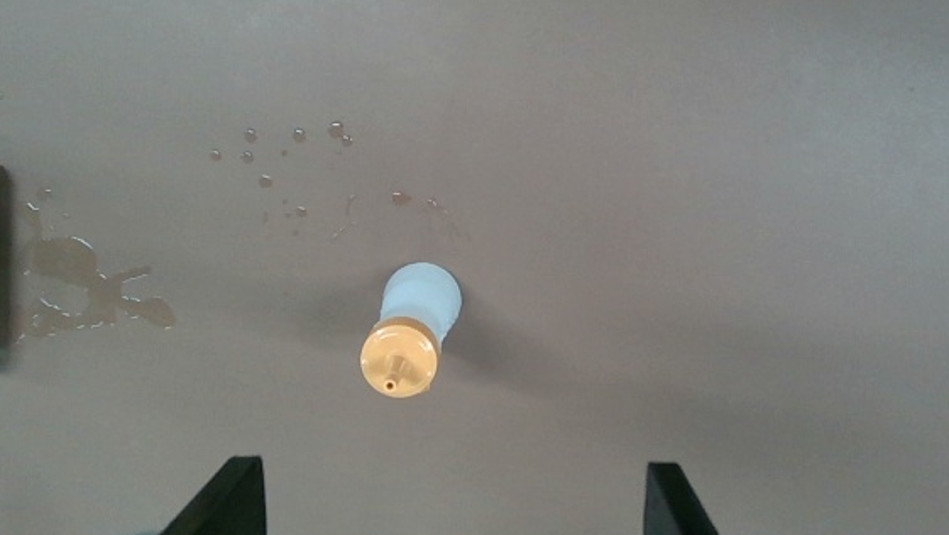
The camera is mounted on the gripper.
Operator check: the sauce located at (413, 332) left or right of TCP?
left

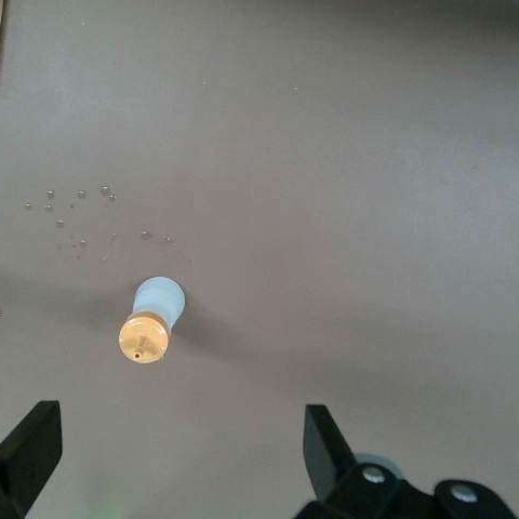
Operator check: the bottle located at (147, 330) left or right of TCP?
left

